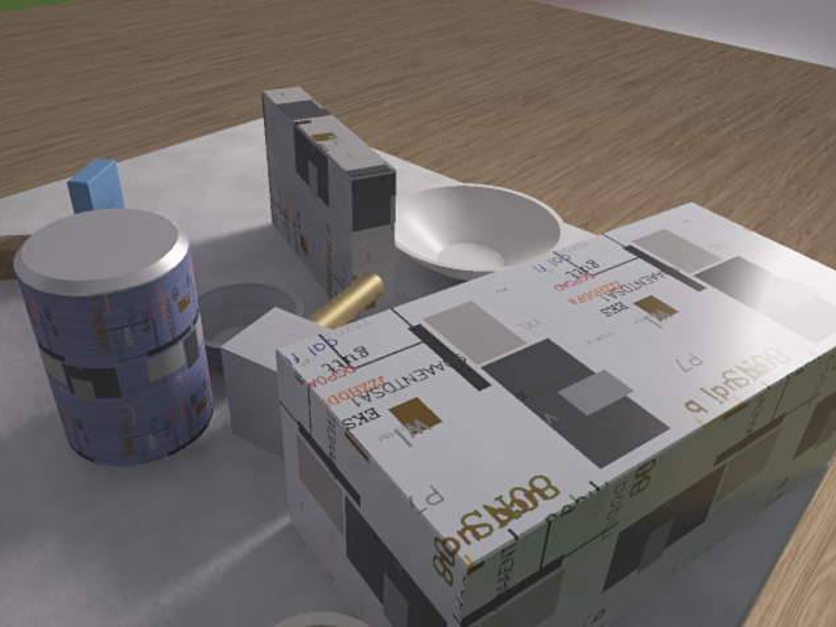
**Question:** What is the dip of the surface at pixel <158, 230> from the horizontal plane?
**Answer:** 0 degrees

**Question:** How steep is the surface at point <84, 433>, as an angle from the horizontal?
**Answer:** 90 degrees

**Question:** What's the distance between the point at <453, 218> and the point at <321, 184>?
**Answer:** 14.3 centimetres

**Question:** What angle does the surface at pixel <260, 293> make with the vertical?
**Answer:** 19 degrees

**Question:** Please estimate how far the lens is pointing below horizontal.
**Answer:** 35 degrees

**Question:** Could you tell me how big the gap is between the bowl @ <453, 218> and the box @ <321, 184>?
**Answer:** 1.7 centimetres

